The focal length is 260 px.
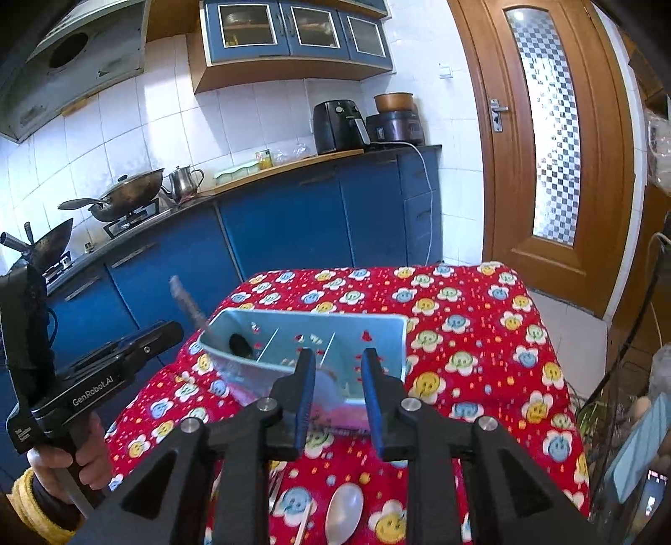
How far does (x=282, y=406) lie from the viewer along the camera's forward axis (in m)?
0.078

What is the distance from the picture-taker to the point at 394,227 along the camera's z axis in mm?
1206

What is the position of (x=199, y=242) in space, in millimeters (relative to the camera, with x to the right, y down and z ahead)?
(-401, -144, 670)

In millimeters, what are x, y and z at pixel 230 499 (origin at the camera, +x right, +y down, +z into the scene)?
(-24, 47, 40)

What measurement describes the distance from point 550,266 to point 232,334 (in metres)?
1.481

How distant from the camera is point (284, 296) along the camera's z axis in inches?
18.84

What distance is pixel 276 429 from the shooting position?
7.0cm

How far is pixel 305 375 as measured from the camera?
0.097 m

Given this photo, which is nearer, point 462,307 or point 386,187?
point 462,307

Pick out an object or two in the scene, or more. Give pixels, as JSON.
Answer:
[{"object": "spoon", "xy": [345, 514]}]

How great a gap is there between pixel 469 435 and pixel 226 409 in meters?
0.292

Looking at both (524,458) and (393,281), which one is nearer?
(524,458)

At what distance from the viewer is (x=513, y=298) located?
34.2cm

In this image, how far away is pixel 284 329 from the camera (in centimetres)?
25.1

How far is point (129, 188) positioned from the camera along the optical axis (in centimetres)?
57.6

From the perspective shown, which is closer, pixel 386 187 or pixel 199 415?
pixel 199 415

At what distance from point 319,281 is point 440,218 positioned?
4.131 ft

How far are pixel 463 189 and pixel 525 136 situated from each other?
1.684 ft
